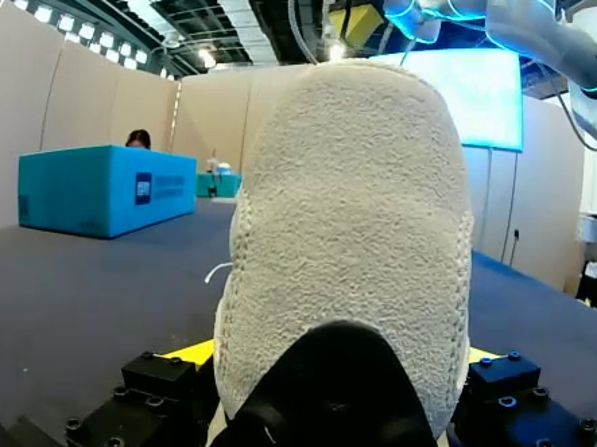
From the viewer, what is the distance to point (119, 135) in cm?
208.9

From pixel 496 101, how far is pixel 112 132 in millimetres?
2851

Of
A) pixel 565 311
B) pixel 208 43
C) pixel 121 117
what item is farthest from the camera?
pixel 208 43

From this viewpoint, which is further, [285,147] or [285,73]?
[285,73]

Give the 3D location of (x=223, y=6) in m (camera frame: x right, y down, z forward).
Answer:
(-1.377, -3.588, 3.598)

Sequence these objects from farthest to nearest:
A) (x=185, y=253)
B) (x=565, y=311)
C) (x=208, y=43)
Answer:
(x=208, y=43)
(x=185, y=253)
(x=565, y=311)

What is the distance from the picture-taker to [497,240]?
1.971 meters

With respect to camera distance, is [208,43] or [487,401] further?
[208,43]

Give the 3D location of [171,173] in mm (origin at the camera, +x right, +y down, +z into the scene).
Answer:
(-276, -109, 570)

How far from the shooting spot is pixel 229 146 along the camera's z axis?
8.025ft

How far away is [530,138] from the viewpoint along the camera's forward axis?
1786 millimetres

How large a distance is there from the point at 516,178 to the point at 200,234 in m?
2.472

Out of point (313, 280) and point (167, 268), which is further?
point (167, 268)

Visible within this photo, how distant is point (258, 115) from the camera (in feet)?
7.729

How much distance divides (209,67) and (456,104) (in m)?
5.520

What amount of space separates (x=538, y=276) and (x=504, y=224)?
669 millimetres

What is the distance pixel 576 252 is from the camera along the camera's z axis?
1.765 meters

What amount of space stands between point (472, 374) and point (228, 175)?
6.235 ft

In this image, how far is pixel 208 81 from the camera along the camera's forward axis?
7.993 ft

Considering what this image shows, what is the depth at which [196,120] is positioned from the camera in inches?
98.49

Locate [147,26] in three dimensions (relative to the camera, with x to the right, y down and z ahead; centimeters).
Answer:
(-319.8, -396.1, 413.8)

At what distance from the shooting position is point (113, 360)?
122mm

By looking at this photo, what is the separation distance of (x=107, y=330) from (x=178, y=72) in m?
6.596
